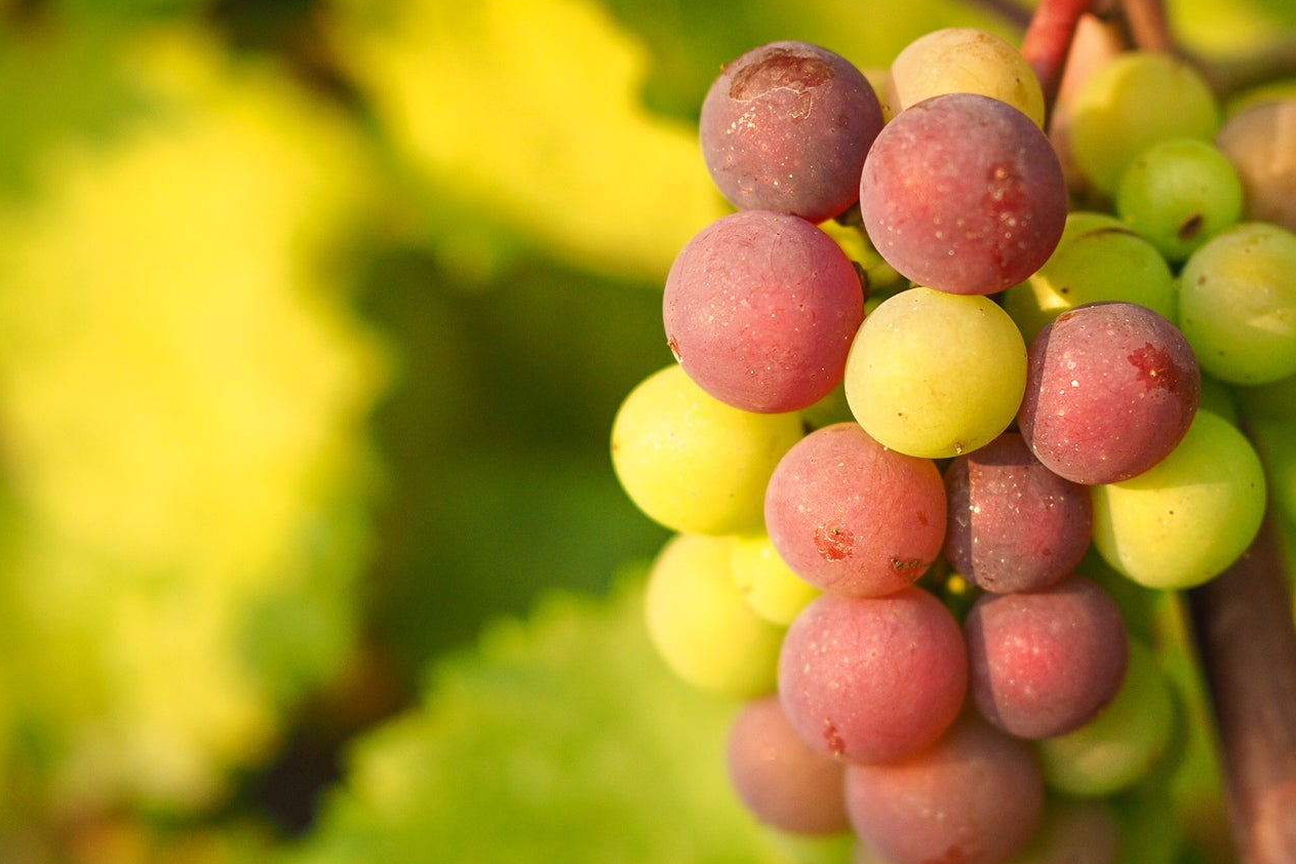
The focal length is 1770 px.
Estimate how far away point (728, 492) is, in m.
0.144
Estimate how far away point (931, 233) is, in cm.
12.4
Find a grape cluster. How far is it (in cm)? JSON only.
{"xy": [1023, 415], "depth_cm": 13.4}
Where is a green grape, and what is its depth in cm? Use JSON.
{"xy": [697, 455], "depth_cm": 14.2}
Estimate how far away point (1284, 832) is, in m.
0.139
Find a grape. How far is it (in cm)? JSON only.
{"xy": [964, 195], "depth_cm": 12.2}
